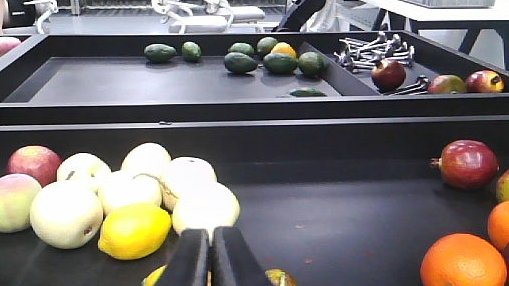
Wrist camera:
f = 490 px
Is the lemon thinner than 20 cm across? Yes
To bring the lemon to the orange at (463, 269), should the robot move it toward the left or the right side of the image? right
